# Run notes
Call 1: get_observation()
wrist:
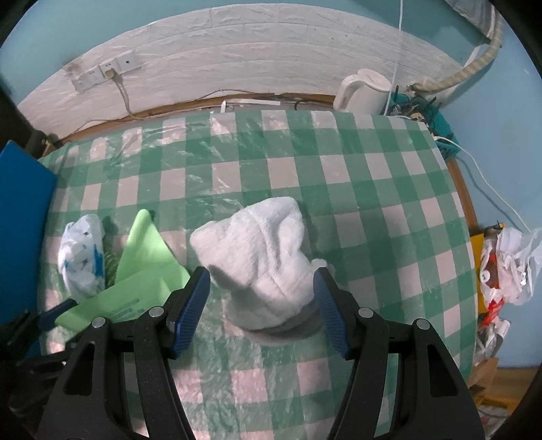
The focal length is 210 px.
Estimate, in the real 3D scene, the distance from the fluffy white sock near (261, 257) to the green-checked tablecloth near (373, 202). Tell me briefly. 0.152 m or so.
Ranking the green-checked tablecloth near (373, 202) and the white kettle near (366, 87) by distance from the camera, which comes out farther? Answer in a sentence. It's the white kettle.
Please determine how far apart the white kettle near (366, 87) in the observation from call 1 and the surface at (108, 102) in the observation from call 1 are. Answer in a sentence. I'd say 0.980 m.
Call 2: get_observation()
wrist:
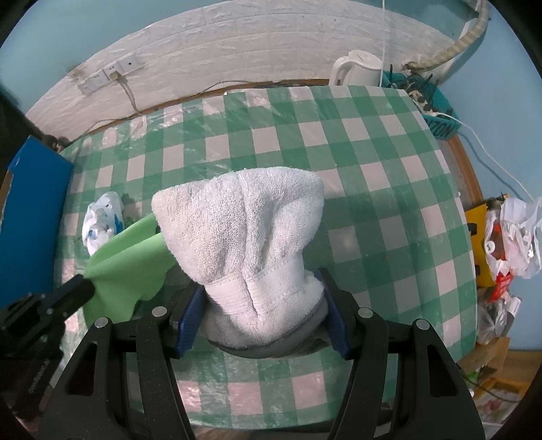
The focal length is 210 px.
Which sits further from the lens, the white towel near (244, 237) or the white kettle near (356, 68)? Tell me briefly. the white kettle
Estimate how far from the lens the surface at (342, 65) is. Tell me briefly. Approximately 0.469 m.
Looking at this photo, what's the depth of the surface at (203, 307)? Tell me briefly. Looks like 0.092 m.
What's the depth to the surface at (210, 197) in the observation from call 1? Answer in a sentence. It's about 0.207 m away.
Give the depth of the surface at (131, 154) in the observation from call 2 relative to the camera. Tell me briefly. 0.246 m or so.
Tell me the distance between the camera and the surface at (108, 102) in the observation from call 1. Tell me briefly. 0.610 m or so.
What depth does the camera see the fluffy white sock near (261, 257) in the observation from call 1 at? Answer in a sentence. That's 0.129 m.
